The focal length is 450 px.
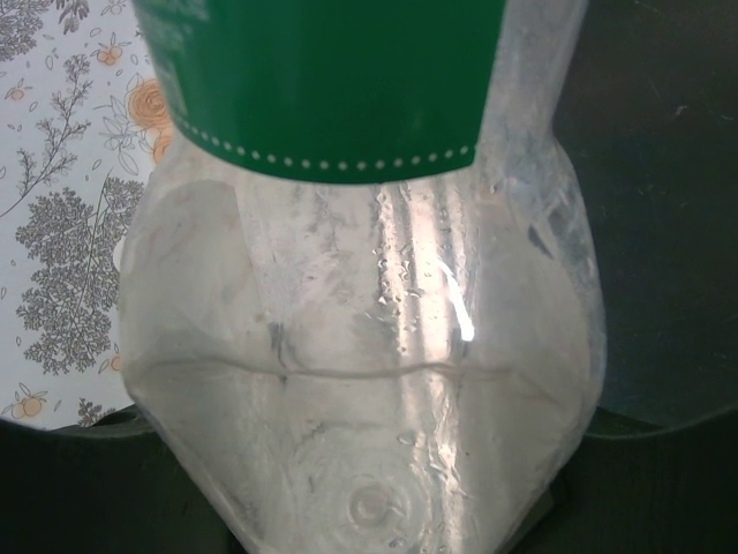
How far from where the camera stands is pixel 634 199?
13.28 inches

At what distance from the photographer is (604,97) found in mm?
357

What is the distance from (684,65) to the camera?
0.371m

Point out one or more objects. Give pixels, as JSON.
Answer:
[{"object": "green label", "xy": [334, 81]}, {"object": "colourless bottle", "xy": [369, 345]}]

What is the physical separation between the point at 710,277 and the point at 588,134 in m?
0.139

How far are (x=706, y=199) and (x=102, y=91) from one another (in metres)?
0.455

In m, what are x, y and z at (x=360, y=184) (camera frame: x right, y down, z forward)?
(-0.003, -0.062, 0.300)

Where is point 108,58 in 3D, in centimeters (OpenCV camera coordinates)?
(-18.5, -15.9, 32.3)

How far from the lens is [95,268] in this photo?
28.8 cm

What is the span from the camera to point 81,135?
30.8cm

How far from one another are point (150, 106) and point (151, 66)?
0.105ft

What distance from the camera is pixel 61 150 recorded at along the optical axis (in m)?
0.304

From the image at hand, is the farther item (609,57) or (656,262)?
(609,57)

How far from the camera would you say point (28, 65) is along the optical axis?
316 millimetres

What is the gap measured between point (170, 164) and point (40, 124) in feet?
0.308

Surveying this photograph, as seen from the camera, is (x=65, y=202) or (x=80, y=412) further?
(x=65, y=202)

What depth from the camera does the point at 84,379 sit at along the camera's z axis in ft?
0.894

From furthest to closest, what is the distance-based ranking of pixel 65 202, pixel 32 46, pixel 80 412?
pixel 32 46 → pixel 65 202 → pixel 80 412
